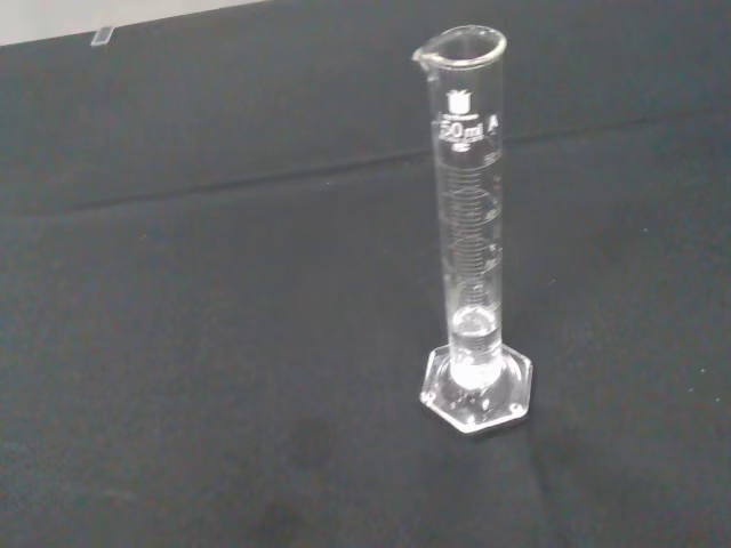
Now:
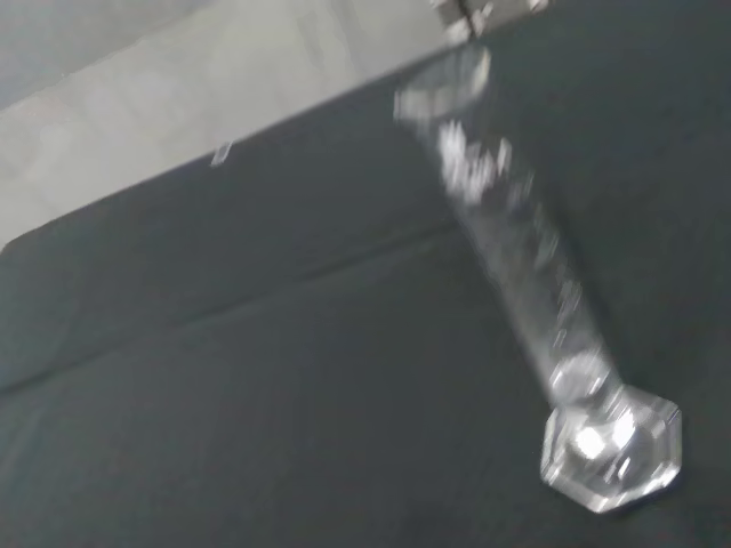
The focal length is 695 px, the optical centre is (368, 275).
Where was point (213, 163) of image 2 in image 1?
[92, 45]
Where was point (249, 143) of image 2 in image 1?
[137, 34]
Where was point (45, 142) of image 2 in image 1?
out of view
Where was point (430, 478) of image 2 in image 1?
[314, 390]
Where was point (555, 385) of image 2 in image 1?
[454, 325]
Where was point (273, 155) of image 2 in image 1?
[165, 55]
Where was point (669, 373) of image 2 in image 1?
[528, 334]
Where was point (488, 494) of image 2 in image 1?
[366, 410]
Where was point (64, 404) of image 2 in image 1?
out of view
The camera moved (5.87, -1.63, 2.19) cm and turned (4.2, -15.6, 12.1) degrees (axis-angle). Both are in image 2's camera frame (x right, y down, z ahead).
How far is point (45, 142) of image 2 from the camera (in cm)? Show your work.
In image 1: out of view, so can't triangulate
Depth by eye ≈ 190.1 cm
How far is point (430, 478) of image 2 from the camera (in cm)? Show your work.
In image 1: (314, 390)
Lens distortion: small
With the camera's turn undone = (314, 390) rotated by (-4.2, 15.6, -12.1) degrees = (537, 435)
Parallax in x = 537 - 430 = 107 px
Pixels from centre = 537 - 368 = 169 px
Depth = (focal length · move right - pixels from centre · move ahead) / parallax = (695 · 5.87 - 169 · 2.19) / 107 = (4079.65 - 370.11) / 107 = 3709.54 / 107 = 34.7 cm
